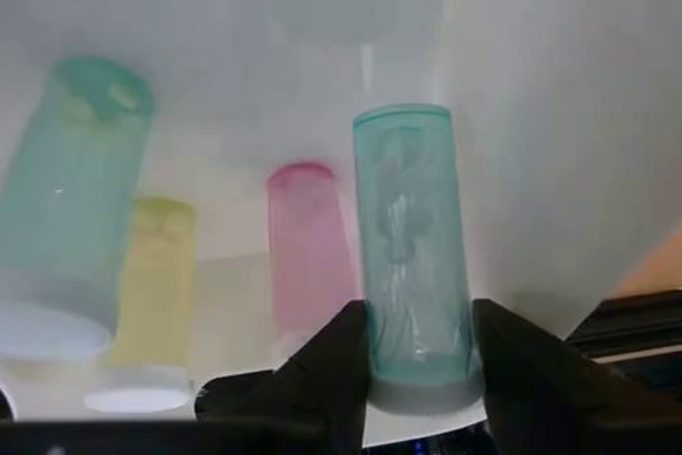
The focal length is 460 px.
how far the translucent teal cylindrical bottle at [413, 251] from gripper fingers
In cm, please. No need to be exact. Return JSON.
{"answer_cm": 2}

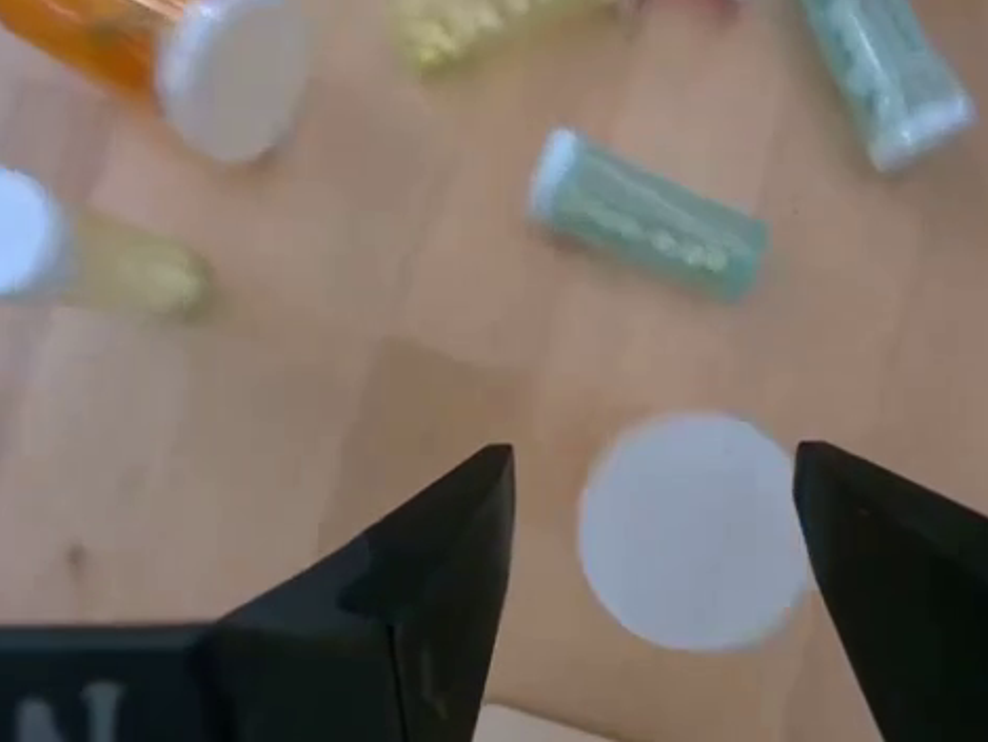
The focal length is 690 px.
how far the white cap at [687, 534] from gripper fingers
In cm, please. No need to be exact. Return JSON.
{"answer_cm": 3}

